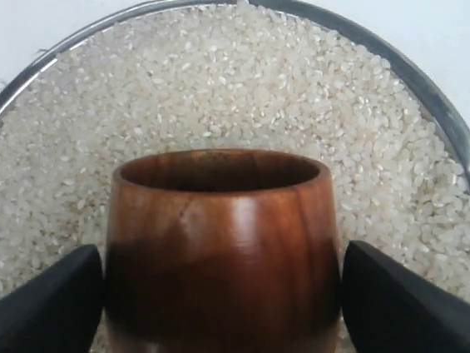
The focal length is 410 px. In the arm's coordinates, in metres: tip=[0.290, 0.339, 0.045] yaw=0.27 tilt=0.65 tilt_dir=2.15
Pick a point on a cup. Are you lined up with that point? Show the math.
Cup: at (221, 251)
Spot straight below the gripper: (222, 298)
Offset right in the image ≈ 0.006 m
Offset up in the image ≈ 0.011 m
Image right, in the arm's axes = (cos(yaw), sin(yaw)) = (cos(0.27), sin(0.27)) = (0.964, 0.267)
Image up, in the arm's axes = (-sin(yaw), cos(yaw)) = (-0.267, 0.964)
Move = offset right × image right + offset up × image up = 0.006 × (0.964, 0.267) + 0.011 × (-0.267, 0.964) = (0.003, 0.012) m
New position = tip + move = (0.290, 0.339) + (0.003, 0.012) = (0.293, 0.351) m
Distance to move = √(0.003² + 0.012²) = 0.012 m
Lined up (within 0.02 m)? 0.012 < 0.02, so yes
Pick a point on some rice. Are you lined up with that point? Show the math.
Rice: at (225, 83)
Spot straight below the gripper: (222, 298)
Offset right in the image ≈ -0.005 m
Offset up in the image ≈ 0.086 m
Image right, in the arm's axes = (cos(yaw), sin(yaw)) = (cos(0.27), sin(0.27)) = (0.964, 0.267)
Image up, in the arm's axes = (-sin(yaw), cos(yaw)) = (-0.267, 0.964)
Move = offset right × image right + offset up × image up = -0.005 × (0.964, 0.267) + 0.086 × (-0.267, 0.964) = (-0.028, 0.082) m
New position = tip + move = (0.290, 0.339) + (-0.028, 0.082) = (0.262, 0.421) m
Distance to move = √((-0.028)² + 0.082²) = 0.087 m
Lined up (within 0.02 m)? 0.087 ≥ 0.02, so no
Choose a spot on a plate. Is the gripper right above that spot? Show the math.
Plate: at (1, 100)
Spot straight below the gripper: (222, 298)
Offset right in the image ≈ -0.118 m
Offset up in the image ≈ 0.092 m
Image right, in the arm's axes = (cos(yaw), sin(yaw)) = (cos(0.27), sin(0.27)) = (0.964, 0.267)
Image up, in the arm's axes = (-sin(yaw), cos(yaw)) = (-0.267, 0.964)
Move = offset right × image right + offset up × image up = -0.118 × (0.964, 0.267) + 0.092 × (-0.267, 0.964) = (-0.138, 0.057) m
New position = tip + move = (0.290, 0.339) + (-0.138, 0.057) = (0.152, 0.396) m
Distance to move = √((-0.138)² + 0.057²) = 0.149 m
Lined up (within 0.02 m)? 0.149 ≥ 0.02, so no
